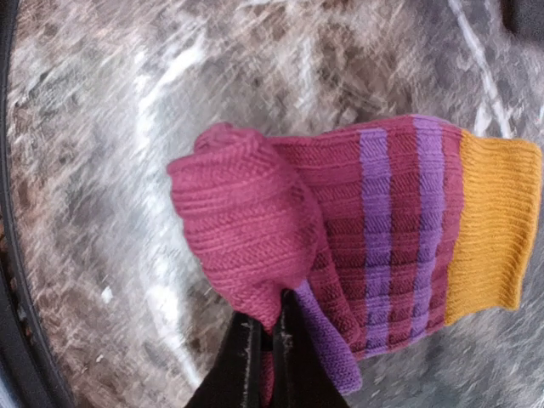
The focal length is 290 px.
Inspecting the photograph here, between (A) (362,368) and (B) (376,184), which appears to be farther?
(A) (362,368)

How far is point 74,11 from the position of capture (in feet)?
0.279

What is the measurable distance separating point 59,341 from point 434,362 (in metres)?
0.176

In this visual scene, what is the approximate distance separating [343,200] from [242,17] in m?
0.073

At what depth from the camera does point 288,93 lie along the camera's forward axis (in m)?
0.094

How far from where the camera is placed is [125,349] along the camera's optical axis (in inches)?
4.00

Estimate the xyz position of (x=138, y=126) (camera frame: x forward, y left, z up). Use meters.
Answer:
(0.093, 0.043, 0.027)

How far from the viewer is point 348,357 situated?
0.079 meters

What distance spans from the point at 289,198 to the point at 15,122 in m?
0.117

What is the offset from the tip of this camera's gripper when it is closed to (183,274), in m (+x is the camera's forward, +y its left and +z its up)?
(0.019, 0.030, 0.005)

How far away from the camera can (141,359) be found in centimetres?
10.2

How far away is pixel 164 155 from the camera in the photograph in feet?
0.309

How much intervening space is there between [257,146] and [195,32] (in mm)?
58

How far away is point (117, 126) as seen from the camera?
0.302 ft

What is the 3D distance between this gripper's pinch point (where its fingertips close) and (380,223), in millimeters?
44

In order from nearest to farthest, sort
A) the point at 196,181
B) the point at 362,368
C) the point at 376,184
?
1. the point at 196,181
2. the point at 376,184
3. the point at 362,368

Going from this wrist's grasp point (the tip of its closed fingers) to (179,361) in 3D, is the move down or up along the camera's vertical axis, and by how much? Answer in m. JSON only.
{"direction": "down", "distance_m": 0.034}

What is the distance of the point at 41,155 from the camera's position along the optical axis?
9.1 cm

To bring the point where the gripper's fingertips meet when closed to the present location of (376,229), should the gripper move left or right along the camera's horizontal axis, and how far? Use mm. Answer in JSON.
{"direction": "right", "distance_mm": 35}

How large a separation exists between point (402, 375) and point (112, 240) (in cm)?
13.8

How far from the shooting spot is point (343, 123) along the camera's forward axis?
96 millimetres

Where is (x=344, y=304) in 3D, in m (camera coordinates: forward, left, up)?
(0.088, -0.026, -0.032)

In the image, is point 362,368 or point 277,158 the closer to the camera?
point 277,158

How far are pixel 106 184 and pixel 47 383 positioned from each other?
0.116m

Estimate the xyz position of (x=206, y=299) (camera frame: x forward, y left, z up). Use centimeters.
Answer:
(10.1, 2.1, -3.4)

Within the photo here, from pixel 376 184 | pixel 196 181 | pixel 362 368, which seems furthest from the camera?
pixel 362 368

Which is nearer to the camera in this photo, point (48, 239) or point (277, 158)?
point (277, 158)
